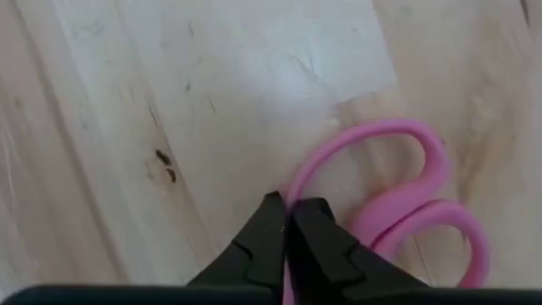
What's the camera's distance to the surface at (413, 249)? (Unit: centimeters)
Approximately 10.1 cm.
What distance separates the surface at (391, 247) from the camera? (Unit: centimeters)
I'd estimate 9.4 cm.
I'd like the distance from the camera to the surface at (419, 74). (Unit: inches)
Close to 3.6 in.
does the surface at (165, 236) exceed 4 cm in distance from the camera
Yes
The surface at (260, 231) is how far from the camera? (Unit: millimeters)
The surface at (260, 231) sits about 80 mm away.
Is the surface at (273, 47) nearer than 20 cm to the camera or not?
Yes
